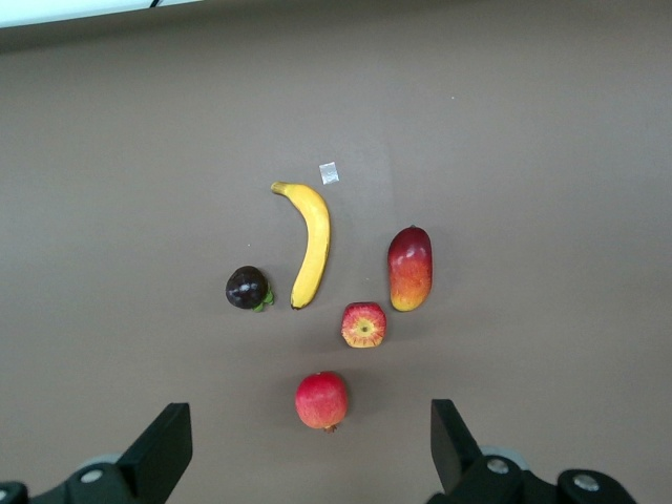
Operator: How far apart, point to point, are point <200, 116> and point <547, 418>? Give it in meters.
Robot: about 0.706 m
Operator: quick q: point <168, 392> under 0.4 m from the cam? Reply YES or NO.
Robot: NO
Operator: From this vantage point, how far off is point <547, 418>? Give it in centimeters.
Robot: about 62.4 cm
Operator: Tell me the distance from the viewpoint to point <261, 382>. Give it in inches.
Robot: about 24.9 in
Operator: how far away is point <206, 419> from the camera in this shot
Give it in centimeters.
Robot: about 63.8 cm
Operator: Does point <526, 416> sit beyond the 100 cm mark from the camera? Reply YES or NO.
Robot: NO
